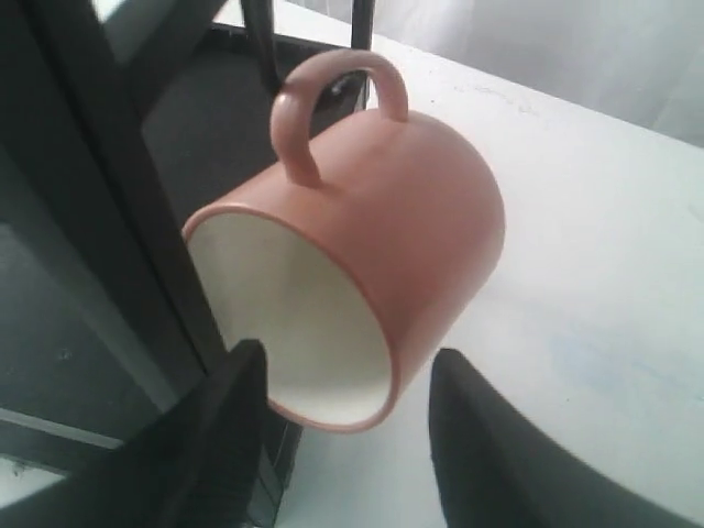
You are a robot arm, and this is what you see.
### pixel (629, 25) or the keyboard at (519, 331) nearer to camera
not in view

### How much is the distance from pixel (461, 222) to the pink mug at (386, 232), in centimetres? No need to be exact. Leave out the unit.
3

